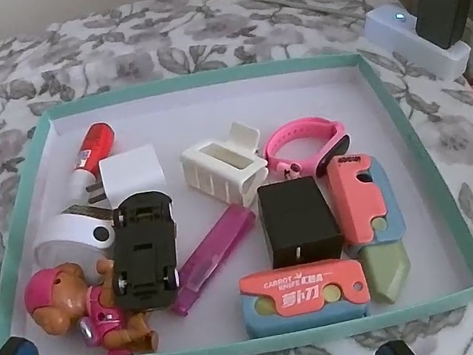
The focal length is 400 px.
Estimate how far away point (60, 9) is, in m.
0.536
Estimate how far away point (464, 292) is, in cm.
18.0
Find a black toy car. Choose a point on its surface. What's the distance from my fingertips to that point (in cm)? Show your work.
Where the fingertips would meet: pixel (206, 333), depth ≈ 12.9 cm
Black toy car: pixel (146, 282), depth ≈ 20.2 cm
Forward = object depth - fingertip depth = 20.2 - 12.9 = 7.3 cm
Right of the fingertips ≈ -3.0 cm
Down from the fingertips ≈ -0.6 cm
Total distance = √(forward² + right² + down²) = √(7.3² + (-3.0)² + (-0.6)²) = 7.9 cm
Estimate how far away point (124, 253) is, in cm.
21.7
